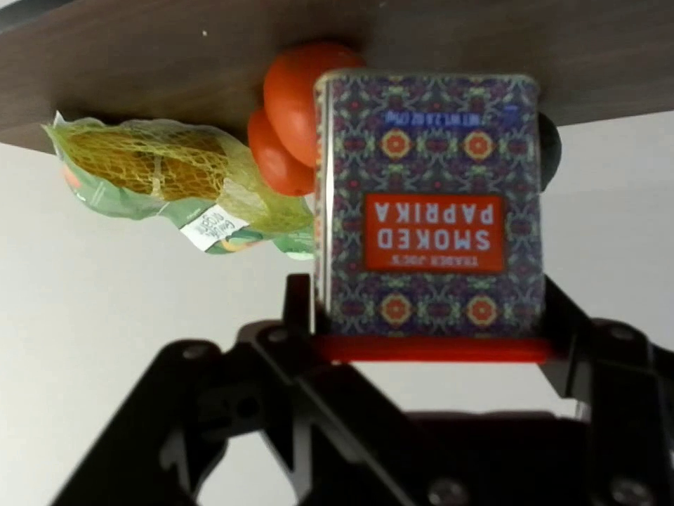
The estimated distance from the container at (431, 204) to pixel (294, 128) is 4.9 inches.
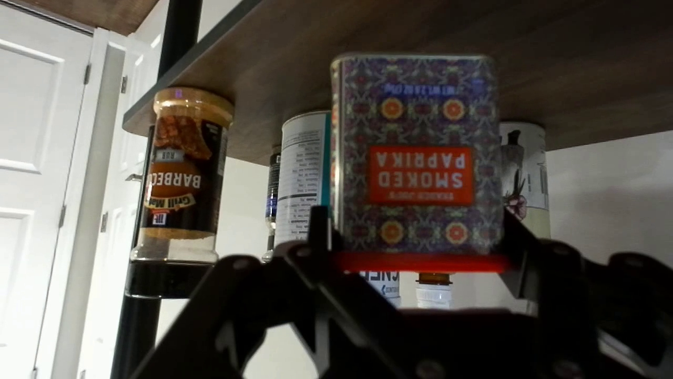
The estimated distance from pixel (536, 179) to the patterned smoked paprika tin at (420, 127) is 7.2 inches.
